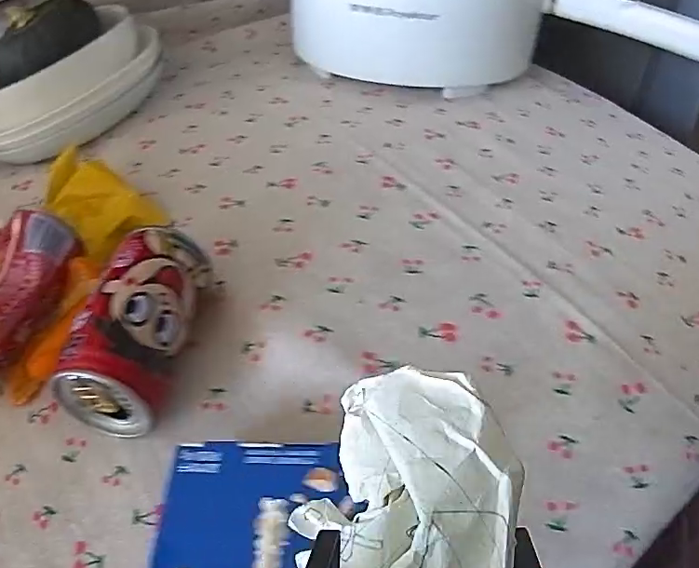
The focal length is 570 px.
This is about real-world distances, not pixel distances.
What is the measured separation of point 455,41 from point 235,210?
0.219m

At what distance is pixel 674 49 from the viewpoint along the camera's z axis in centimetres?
41.2

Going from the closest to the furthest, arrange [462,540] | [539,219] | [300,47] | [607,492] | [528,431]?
[462,540] < [607,492] < [528,431] < [539,219] < [300,47]

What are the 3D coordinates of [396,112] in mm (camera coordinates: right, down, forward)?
(32, -134, 428)

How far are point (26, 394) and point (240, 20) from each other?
469 mm

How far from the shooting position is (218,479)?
7.74 inches

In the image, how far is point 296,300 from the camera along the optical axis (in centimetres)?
27.8

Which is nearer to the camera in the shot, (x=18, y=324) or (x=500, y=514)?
(x=500, y=514)

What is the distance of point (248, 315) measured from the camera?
27.5 cm

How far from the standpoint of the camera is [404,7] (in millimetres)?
393

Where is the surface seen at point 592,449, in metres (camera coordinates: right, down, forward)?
(0.099, 0.066, 0.211)

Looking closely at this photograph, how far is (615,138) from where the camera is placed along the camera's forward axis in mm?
418

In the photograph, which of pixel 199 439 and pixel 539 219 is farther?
pixel 539 219

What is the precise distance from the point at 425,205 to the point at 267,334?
12.9 cm

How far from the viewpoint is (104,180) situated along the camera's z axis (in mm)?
325

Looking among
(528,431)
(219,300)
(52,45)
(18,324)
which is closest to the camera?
(528,431)

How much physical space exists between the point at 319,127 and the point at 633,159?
235 millimetres

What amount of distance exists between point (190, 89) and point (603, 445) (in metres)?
0.429

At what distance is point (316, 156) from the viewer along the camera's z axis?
1.240 ft

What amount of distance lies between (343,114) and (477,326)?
0.229 m

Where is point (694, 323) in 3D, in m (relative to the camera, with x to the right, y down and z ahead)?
(0.183, 0.014, 0.265)

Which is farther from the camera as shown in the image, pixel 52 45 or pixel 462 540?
pixel 52 45

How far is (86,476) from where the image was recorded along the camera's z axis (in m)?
0.226
